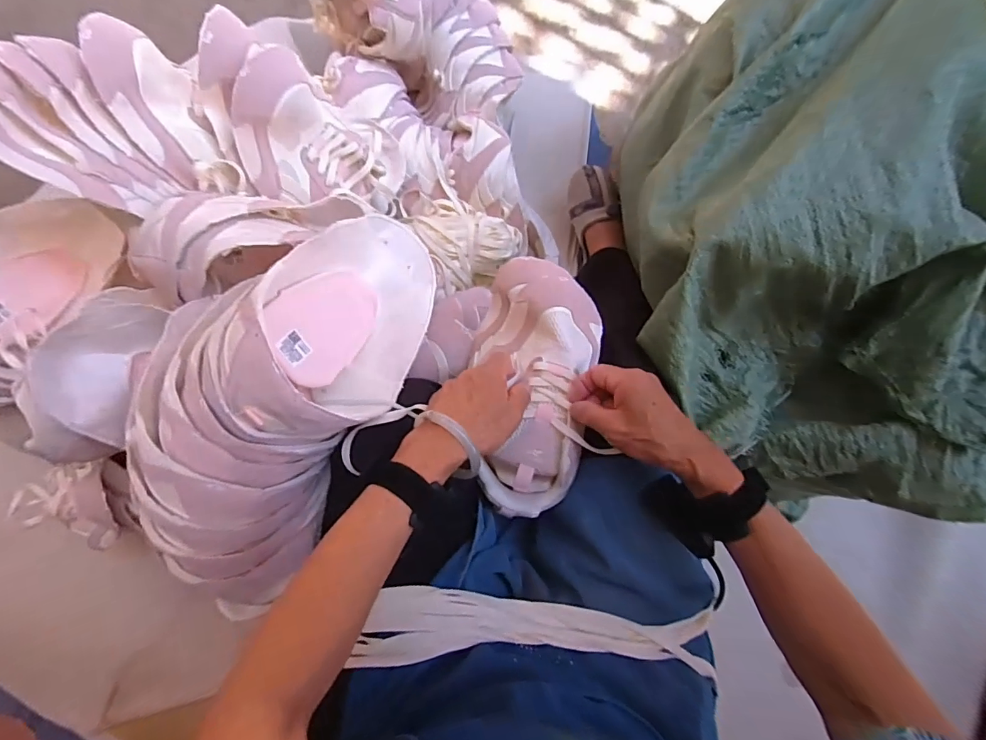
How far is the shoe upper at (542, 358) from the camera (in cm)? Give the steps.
Opposite edges: (542, 259), (524, 517)
Actual span ≈ 26.8 cm
Span in pixels = √((542 − 524)² + (517 − 259)²) = 259 px
Focal length ≈ 470 px
Distance = focal length × actual span / span in pixels = 470 × 26.8 / 259 = 48.6 cm
